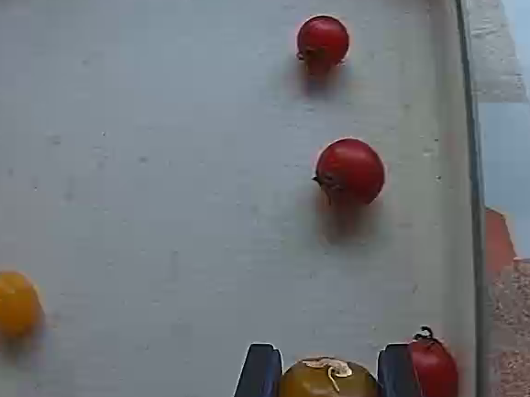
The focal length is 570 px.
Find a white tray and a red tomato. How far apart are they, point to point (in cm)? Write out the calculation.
White tray: pixel (107, 121), depth ~ 19.6 cm
Red tomato: pixel (347, 170), depth ~ 17.9 cm
Difference in the image plane ~ 9.0 cm
Depth difference = 19.6 - 17.9 = 1.7 cm
Total distance = sqrt(difference in the image plane**2 + depth difference**2) = sqrt(9.0**2 + 1.7**2) = 9.2 cm
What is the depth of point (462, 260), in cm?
17.9
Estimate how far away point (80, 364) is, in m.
0.17
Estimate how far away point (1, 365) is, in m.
0.17
